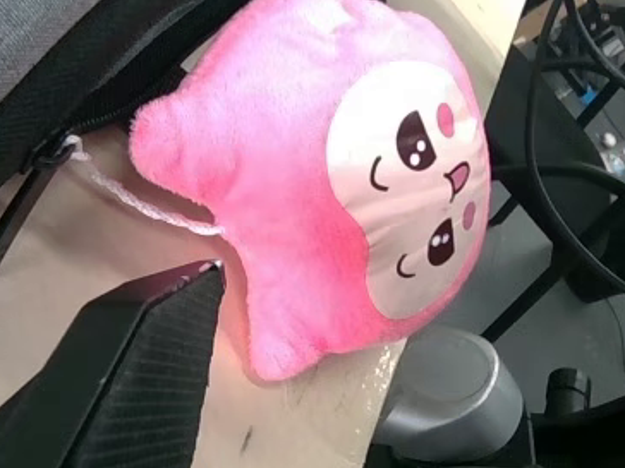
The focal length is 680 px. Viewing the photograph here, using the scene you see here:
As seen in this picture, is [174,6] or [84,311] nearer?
[84,311]

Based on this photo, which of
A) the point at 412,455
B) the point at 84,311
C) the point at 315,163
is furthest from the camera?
the point at 412,455

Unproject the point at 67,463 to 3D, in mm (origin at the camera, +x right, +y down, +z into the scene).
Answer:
(-21, 20, 61)

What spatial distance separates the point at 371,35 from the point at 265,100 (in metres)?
0.032

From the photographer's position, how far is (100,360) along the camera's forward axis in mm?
71

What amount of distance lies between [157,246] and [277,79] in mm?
55

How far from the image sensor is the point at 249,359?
7.31 inches

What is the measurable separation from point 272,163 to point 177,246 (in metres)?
0.040

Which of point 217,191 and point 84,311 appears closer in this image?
point 84,311

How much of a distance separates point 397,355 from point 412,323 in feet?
0.136

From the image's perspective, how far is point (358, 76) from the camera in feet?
0.532

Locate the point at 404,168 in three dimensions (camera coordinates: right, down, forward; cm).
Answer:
(2.3, -1.6, 16.6)

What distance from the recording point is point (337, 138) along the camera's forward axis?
0.160 metres

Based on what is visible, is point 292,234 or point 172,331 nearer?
point 172,331

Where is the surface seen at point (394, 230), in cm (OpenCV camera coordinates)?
(2.1, -0.1, 17.0)

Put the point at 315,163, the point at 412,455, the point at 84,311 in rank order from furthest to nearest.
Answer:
the point at 412,455, the point at 315,163, the point at 84,311

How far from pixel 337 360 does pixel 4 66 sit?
0.398 feet

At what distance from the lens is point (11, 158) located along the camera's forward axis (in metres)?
0.148

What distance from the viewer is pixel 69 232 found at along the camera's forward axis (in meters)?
0.169

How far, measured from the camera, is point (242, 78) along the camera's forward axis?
161mm

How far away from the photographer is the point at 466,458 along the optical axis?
42.5cm

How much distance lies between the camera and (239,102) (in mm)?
161

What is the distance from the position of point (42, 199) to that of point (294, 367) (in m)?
0.077
